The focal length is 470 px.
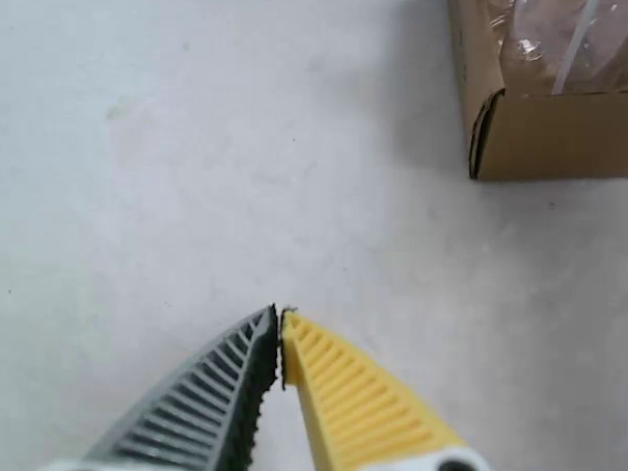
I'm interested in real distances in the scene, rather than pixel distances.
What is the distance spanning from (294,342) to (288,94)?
0.176m

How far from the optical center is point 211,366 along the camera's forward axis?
106mm

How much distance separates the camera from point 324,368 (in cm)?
11.1

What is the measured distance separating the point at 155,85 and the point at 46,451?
20.4 centimetres

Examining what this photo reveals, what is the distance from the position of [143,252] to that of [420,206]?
0.430 feet

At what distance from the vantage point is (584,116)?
173 mm

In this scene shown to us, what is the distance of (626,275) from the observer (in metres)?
0.183

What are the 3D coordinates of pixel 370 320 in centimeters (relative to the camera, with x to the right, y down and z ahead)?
(2.3, 3.4, 18.8)

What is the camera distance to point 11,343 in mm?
207

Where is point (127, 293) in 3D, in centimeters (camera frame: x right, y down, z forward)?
(-8.5, 2.6, 21.2)

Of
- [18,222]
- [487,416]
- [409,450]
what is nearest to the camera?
[409,450]

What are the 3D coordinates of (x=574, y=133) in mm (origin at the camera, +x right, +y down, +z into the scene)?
(99, -39, 181)

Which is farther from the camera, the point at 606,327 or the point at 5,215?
the point at 5,215

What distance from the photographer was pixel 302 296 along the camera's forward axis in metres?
0.198

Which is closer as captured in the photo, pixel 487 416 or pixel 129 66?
pixel 487 416

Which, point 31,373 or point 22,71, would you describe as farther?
point 22,71

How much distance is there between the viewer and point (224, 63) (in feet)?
0.932

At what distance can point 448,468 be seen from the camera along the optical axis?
7.9 centimetres

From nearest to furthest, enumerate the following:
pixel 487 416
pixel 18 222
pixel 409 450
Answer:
pixel 409 450 < pixel 487 416 < pixel 18 222

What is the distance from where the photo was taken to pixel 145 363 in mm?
193

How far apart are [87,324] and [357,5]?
235mm

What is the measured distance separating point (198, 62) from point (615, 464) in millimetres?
282
